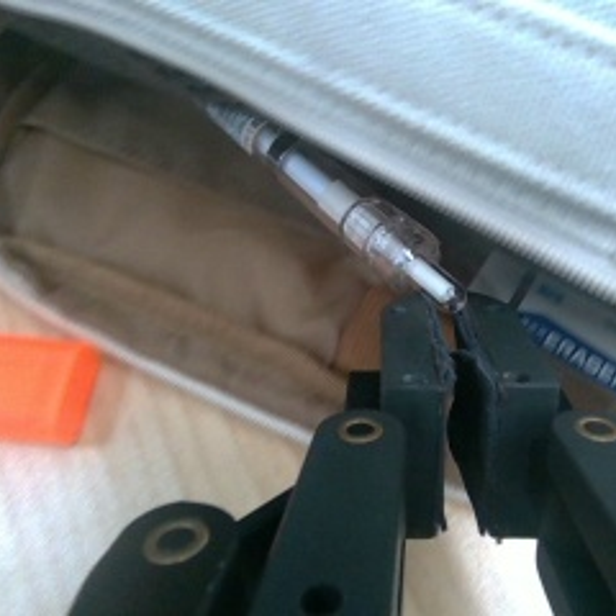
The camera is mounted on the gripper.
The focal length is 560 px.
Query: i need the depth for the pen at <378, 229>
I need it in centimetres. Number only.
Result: 9.9
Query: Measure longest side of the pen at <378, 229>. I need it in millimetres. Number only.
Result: 54
